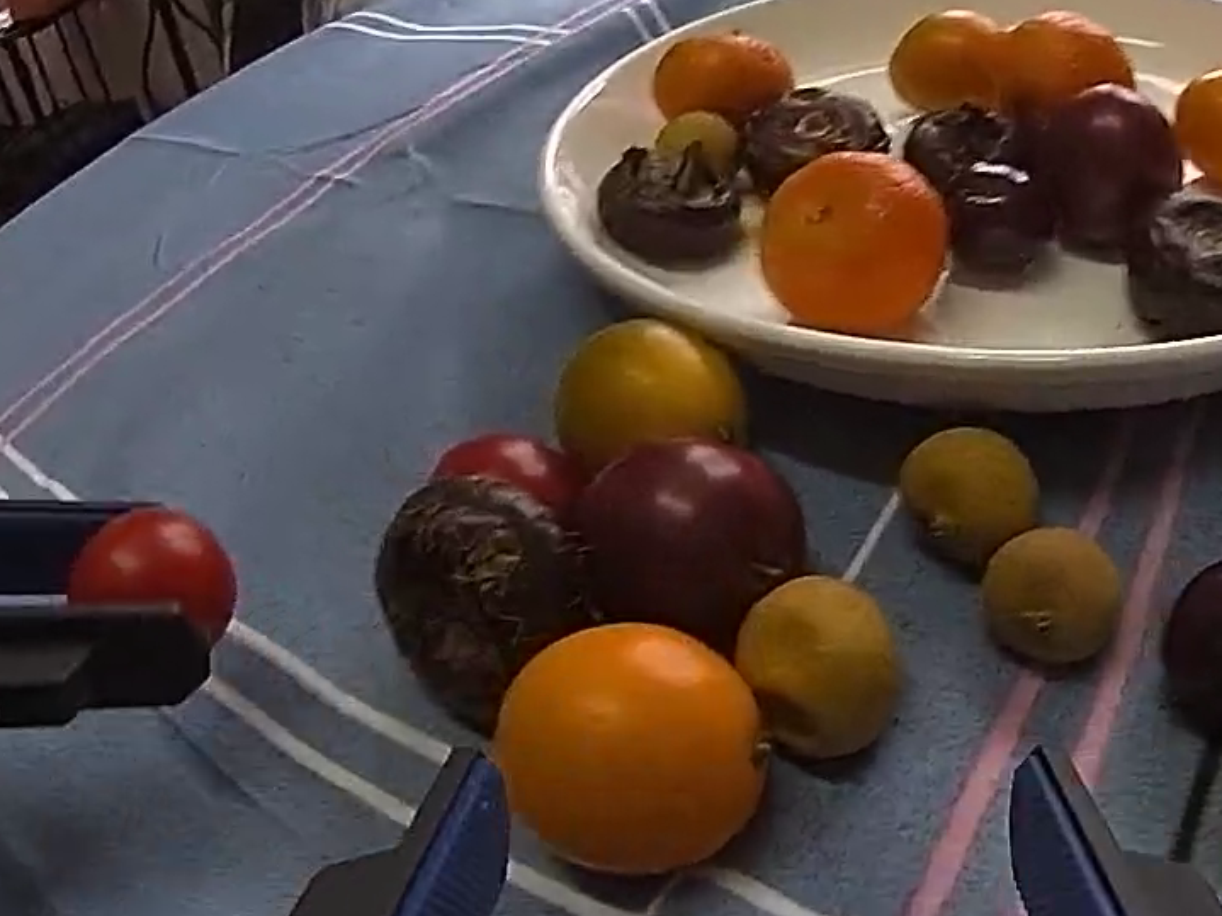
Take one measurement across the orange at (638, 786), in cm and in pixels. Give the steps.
Real span: about 3.6 cm
Opposite edges: (599, 628), (660, 872)
Apparent span = sqrt((660 - 599)^2 + (872 - 628)^2) = 252 px
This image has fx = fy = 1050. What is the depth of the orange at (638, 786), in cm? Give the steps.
Depth = focal length * real span / apparent span = 1050 * 3.6 / 252 = 15.0 cm
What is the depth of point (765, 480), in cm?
17.4
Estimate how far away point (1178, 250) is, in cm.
21.3
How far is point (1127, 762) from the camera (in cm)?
15.8
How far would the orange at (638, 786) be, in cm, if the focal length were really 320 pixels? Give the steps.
Depth = focal length * real span / apparent span = 320 * 3.6 / 252 = 4.6 cm
